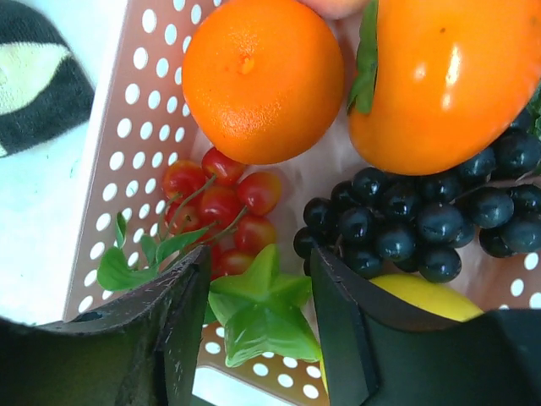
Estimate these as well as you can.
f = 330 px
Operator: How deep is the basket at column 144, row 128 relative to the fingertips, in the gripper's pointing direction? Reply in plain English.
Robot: The forward offset of the basket at column 144, row 128 from the gripper's fingertips along the gripper's pointing direction is 4.7 centimetres.
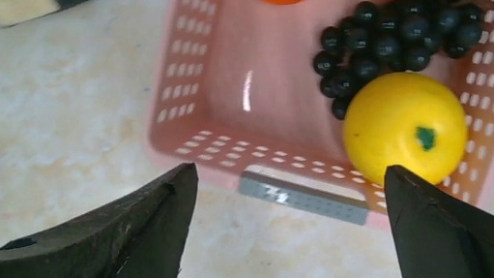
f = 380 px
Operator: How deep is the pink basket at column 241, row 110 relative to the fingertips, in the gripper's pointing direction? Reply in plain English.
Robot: The forward offset of the pink basket at column 241, row 110 from the gripper's fingertips along the gripper's pointing direction is 11.9 centimetres.
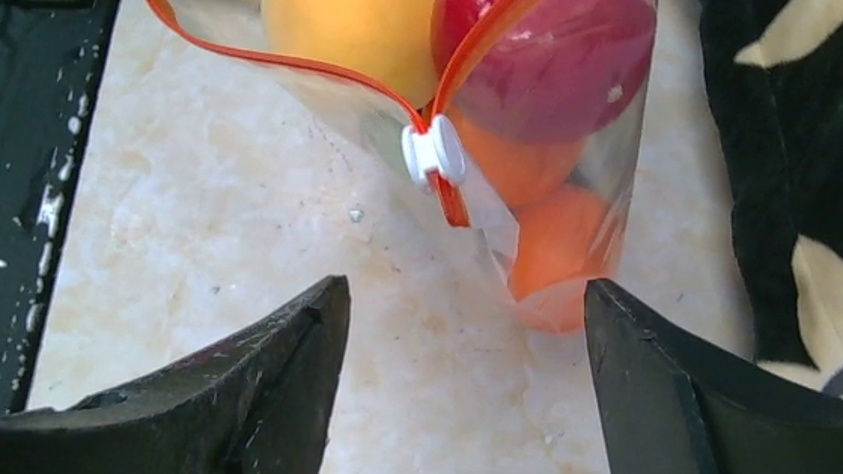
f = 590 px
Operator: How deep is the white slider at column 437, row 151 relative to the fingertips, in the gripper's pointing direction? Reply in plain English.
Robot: The forward offset of the white slider at column 437, row 151 from the gripper's fingertips along the gripper's pointing direction is 1.1 centimetres.
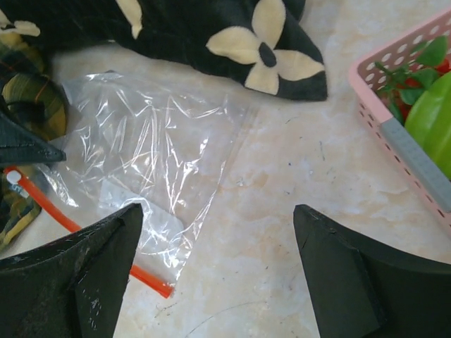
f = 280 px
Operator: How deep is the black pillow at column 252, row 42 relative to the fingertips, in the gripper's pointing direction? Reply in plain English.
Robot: The forward offset of the black pillow at column 252, row 42 from the gripper's fingertips along the gripper's pointing direction is 22.4 centimetres.
